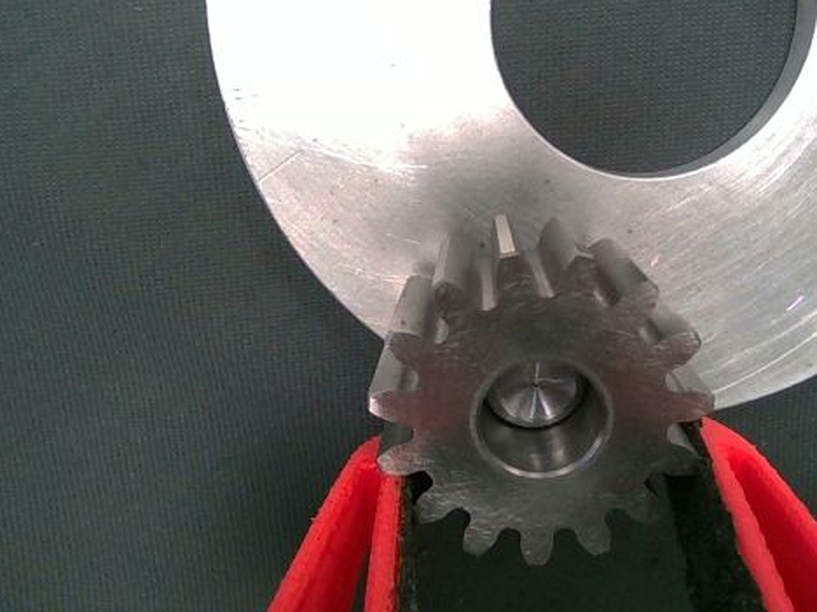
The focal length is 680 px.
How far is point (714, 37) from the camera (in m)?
0.111
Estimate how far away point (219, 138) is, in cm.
11.2
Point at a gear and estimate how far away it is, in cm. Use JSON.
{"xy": [533, 384], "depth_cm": 8.6}
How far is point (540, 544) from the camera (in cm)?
8.5
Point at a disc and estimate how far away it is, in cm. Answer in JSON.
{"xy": [812, 232], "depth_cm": 11.4}
